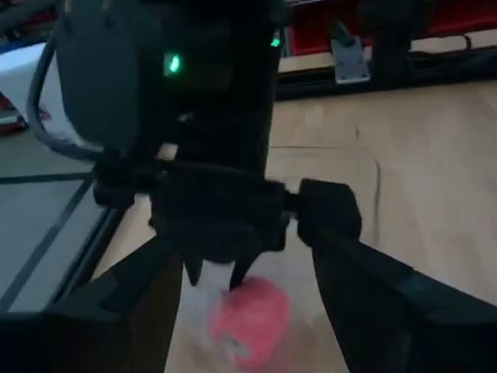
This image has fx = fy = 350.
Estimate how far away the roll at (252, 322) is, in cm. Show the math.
Real size: about 5.3 cm
Edge pixels: (223, 300), (279, 343)
Size in pixels = sqrt((279 - 223)^2 + (343 - 300)^2) = 71 px
Distance = focal length * real size / size in pixels = 350 * 5.3 / 71 = 26.1 cm
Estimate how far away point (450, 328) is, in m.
0.05
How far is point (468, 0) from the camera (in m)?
1.55
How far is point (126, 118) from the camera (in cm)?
14.3
